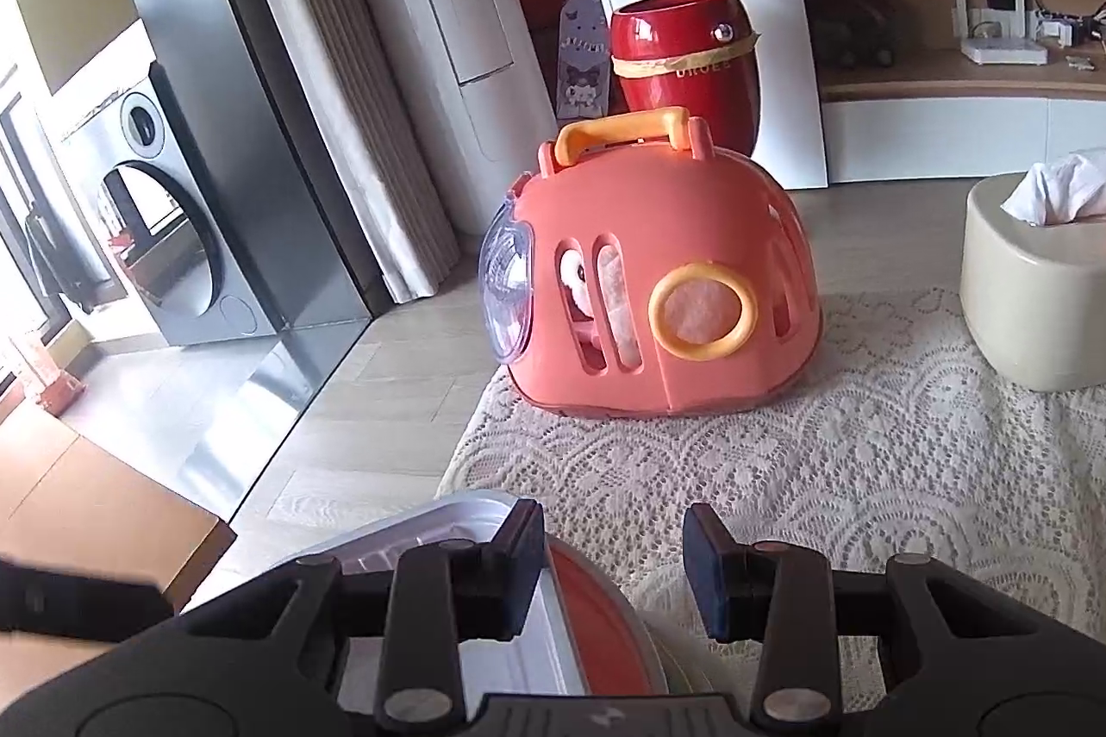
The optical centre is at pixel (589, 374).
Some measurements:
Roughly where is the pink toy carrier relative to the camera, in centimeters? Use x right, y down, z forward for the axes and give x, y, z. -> (3.8, -8.3, 33.9)
